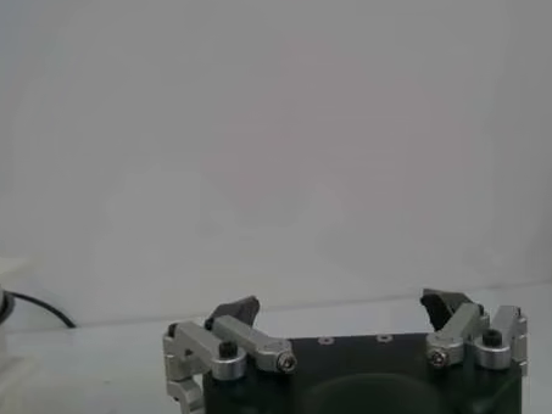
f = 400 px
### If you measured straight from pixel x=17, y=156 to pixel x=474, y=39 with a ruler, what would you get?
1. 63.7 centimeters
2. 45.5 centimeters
1

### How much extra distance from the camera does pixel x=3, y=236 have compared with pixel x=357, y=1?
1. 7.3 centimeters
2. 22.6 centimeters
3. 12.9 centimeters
3

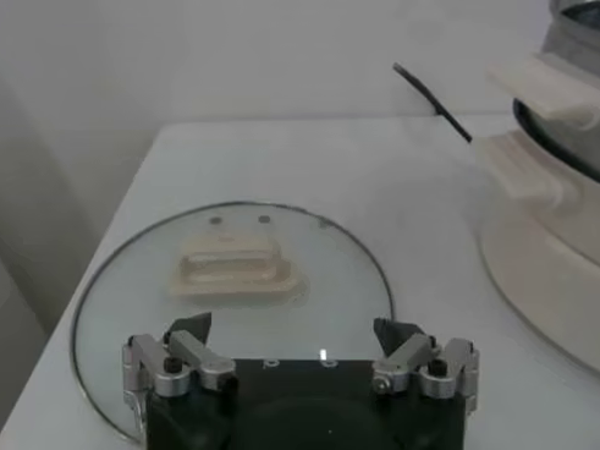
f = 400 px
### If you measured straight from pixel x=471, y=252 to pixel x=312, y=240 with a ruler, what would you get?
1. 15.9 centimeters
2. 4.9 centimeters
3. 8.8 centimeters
1

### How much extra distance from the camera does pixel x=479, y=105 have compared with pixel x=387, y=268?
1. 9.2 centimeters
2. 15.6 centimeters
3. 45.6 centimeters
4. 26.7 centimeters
4

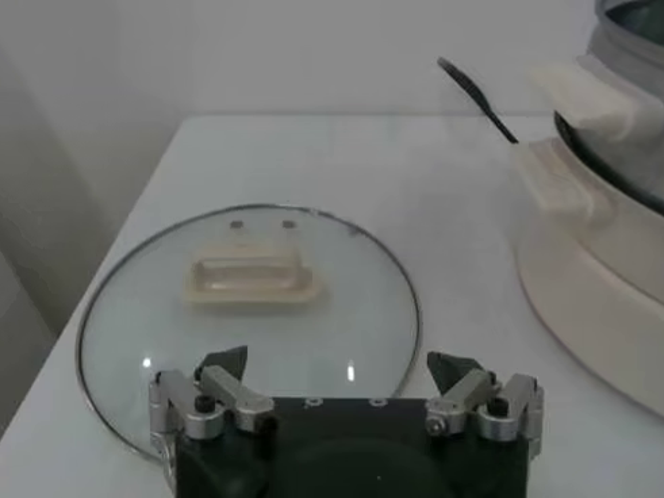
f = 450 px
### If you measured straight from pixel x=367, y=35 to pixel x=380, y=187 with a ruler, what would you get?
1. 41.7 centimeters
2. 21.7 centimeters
2

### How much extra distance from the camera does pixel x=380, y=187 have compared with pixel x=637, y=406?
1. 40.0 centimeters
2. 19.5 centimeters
2

